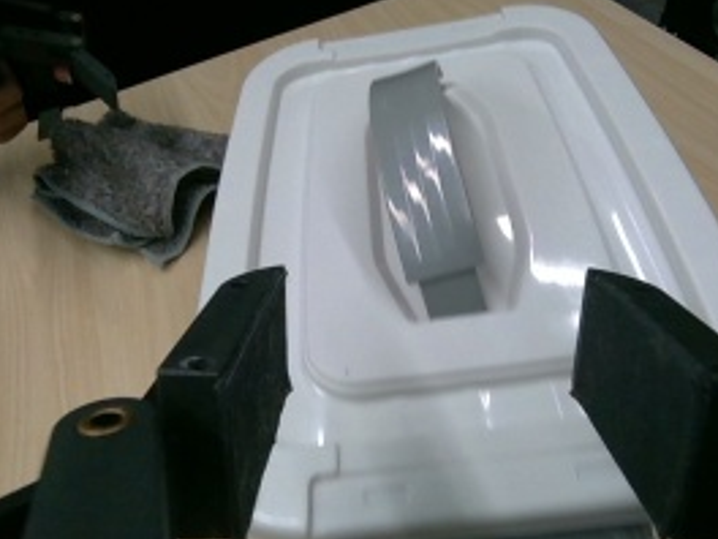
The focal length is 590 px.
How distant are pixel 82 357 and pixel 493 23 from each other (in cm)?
30.3

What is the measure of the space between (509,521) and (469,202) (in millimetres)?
104

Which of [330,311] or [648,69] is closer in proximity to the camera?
[330,311]

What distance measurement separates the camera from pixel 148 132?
1.573 ft

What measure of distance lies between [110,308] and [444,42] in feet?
0.87

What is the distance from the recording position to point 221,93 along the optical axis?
0.54 meters

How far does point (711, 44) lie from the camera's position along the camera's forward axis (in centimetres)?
148.9

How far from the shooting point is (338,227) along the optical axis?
0.685 feet

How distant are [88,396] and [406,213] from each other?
251 millimetres

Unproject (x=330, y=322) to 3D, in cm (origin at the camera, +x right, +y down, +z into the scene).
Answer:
(-0.9, 1.6, 18.2)

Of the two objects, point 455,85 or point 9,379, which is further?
point 9,379

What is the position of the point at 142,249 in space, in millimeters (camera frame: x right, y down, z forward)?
(-148, -14, 408)

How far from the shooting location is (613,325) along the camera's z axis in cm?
8.7

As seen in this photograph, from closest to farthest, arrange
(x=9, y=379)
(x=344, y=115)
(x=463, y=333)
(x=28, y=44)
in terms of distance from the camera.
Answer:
1. (x=463, y=333)
2. (x=344, y=115)
3. (x=9, y=379)
4. (x=28, y=44)

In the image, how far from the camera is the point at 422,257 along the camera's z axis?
0.18 meters

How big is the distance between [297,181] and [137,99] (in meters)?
0.39

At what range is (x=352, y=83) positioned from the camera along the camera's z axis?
27.8 centimetres

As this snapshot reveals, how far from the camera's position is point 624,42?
1.615 ft

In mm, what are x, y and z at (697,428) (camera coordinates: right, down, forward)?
(40, 19, 68)

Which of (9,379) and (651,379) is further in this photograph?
(9,379)

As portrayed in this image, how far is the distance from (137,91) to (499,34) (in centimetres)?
40.0

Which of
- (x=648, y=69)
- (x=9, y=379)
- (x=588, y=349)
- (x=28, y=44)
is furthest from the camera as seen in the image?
(x=648, y=69)

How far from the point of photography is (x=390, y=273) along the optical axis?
19.5 centimetres
